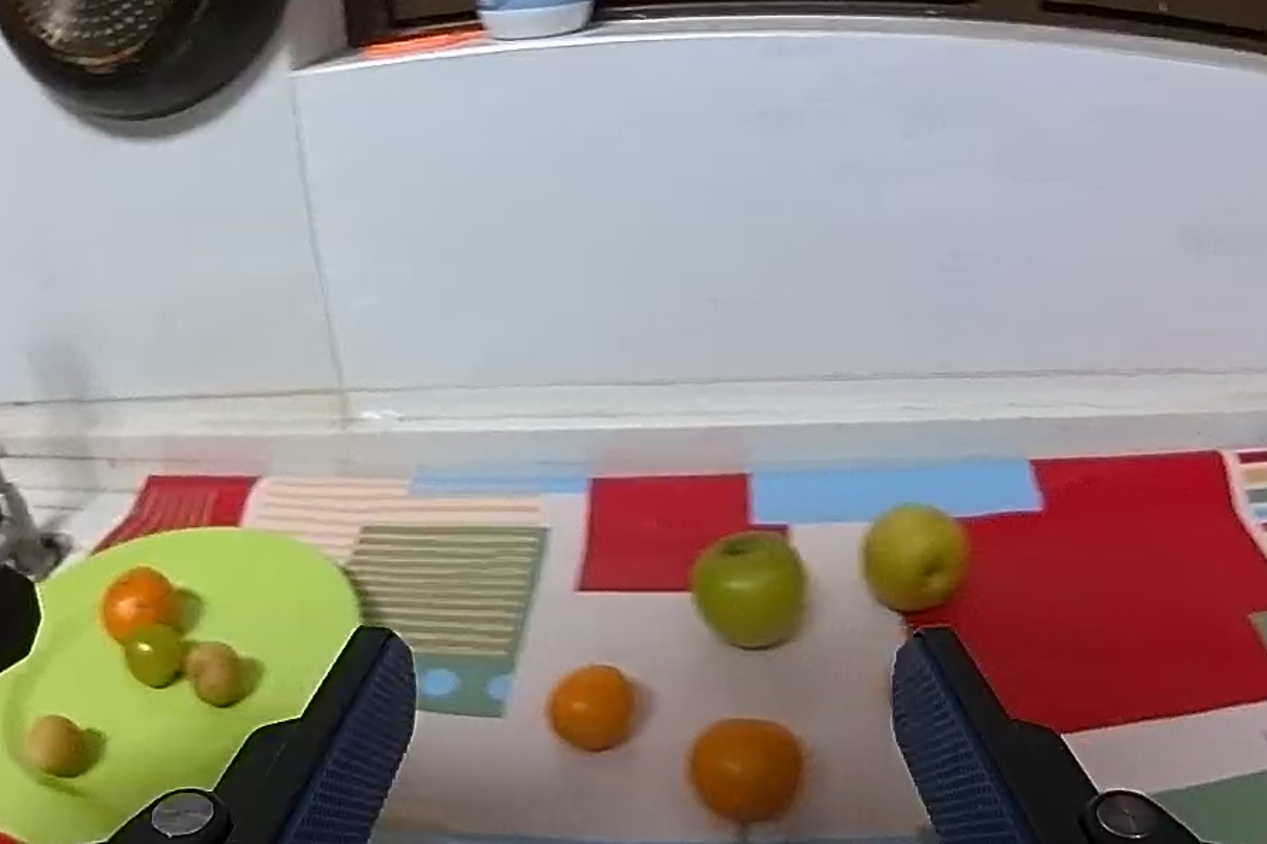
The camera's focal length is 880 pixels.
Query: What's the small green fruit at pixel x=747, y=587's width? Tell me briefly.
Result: I'd say 4.6 centimeters.
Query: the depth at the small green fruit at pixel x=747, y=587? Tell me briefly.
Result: The small green fruit at pixel x=747, y=587 sits about 35.4 centimeters away.
